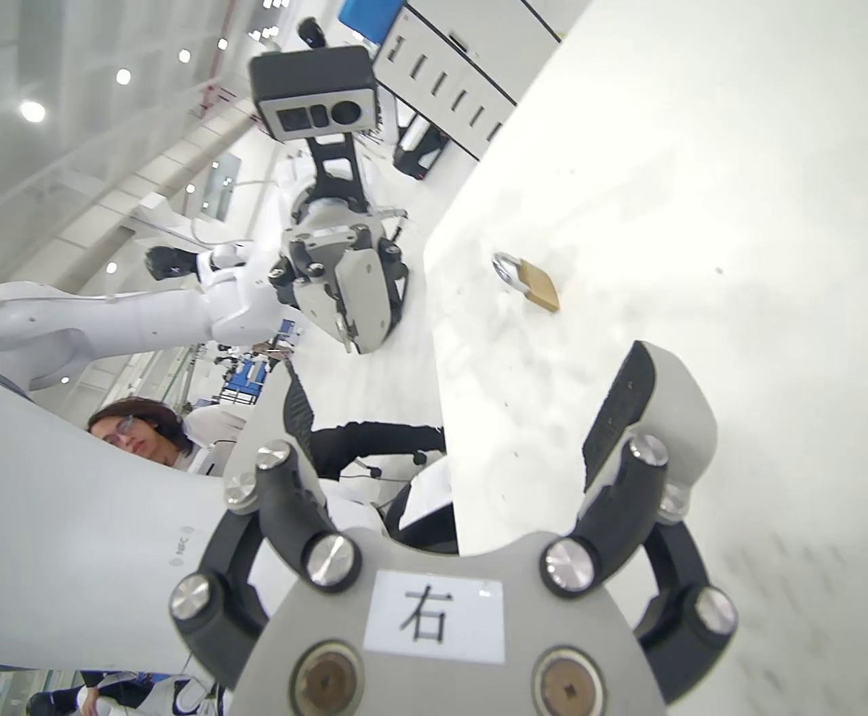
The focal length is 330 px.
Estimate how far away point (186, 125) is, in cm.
477.8
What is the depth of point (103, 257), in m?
3.936
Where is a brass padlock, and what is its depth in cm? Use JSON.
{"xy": [531, 284], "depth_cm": 25.8}
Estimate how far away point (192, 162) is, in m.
4.683
